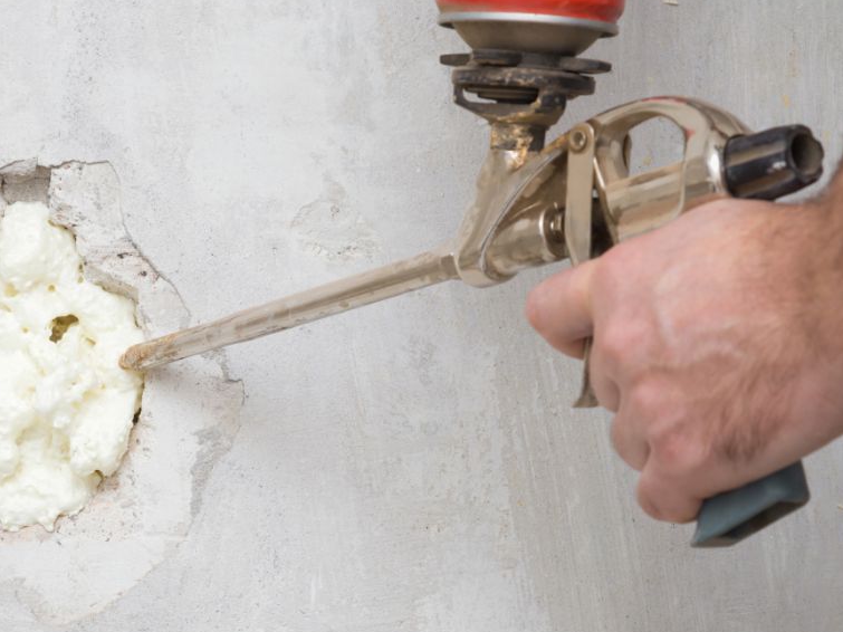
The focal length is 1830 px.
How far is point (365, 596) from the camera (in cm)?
110.0
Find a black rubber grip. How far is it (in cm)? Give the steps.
Pixel: (772, 162)
Endpoints: (724, 172), (824, 152)
Size in the image = sqrt((824 - 724)^2 + (172 - 152)^2) = 102 px
True size: about 4.0 cm
Depth = focal length * true size / size in the image = 1830 * 4.0 / 102 = 71.8 cm
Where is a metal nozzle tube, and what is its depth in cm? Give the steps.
Pixel: (296, 309)
Endpoints: (120, 363), (454, 261)
Size in the image = sqrt((454 - 120)^2 + (363 - 261)^2) = 349 px
True size: about 17.3 cm
Depth = focal length * true size / size in the image = 1830 * 17.3 / 349 = 90.7 cm
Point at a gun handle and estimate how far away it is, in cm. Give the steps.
Pixel: (750, 508)
Endpoints: (690, 540), (805, 478)
Size in the image = sqrt((805 - 690)^2 + (540 - 478)^2) = 131 px
True size: about 5.2 cm
Depth = focal length * true size / size in the image = 1830 * 5.2 / 131 = 72.6 cm
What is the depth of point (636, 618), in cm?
113.7
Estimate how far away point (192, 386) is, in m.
1.071
